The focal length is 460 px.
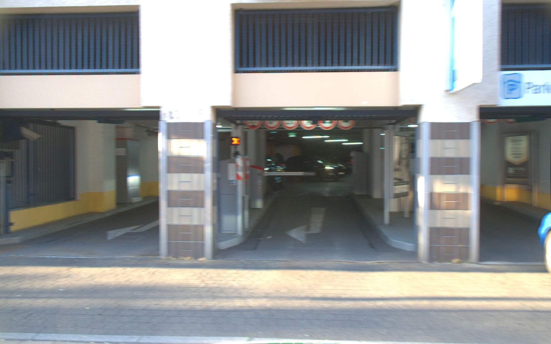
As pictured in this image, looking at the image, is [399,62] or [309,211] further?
[309,211]

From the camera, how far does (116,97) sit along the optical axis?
737cm

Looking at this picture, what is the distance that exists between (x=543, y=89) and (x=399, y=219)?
4345mm

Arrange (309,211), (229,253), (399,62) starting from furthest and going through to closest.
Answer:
(309,211) → (229,253) → (399,62)

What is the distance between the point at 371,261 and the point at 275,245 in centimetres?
193

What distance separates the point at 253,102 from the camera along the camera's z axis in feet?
23.7

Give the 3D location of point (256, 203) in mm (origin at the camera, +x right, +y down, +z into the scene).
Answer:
(-621, 889, 12433)

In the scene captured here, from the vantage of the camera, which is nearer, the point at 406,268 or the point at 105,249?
the point at 406,268

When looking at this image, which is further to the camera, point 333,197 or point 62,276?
point 333,197

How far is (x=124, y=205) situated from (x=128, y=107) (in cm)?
691

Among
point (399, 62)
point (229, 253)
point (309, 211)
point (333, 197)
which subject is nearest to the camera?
point (399, 62)

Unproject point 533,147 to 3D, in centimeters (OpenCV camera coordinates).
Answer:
(662, -54, 1211)

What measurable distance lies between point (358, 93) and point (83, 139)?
306 inches

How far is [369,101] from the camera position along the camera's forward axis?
7108 mm

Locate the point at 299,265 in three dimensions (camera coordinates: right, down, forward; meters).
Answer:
(0.29, 1.33, 6.74)

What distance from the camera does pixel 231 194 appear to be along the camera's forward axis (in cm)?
878

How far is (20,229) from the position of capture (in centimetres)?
922

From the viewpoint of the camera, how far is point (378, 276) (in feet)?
20.7

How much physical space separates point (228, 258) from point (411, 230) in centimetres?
373

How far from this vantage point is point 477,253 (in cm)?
682

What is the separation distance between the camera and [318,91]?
7.12 meters

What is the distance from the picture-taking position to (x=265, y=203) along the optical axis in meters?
12.6

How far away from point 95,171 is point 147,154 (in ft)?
14.1
